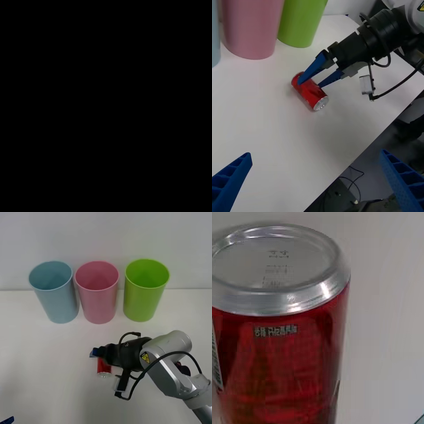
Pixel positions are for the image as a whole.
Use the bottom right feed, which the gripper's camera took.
How far off is pixel (331, 242) from whoever took this picture, in cm? Format: JSON
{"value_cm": 12.1}
Can you tell me whether the can seen at (271, 353) or pixel (418, 317) is closer to the camera? Format: JSON
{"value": "can seen at (271, 353)"}
How far from the camera would you say pixel (266, 418) is, in cm? Format: JSON
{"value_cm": 12.2}
Which is the more faraway one, pixel (368, 387) or pixel (326, 396)? Format: JSON
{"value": "pixel (368, 387)"}
Looking at this photo, what's the depth of pixel (408, 241), in cm? Format: JSON
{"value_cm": 19.1}
From the camera, how far is pixel (220, 257), in cm? Format: JSON
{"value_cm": 11.0}
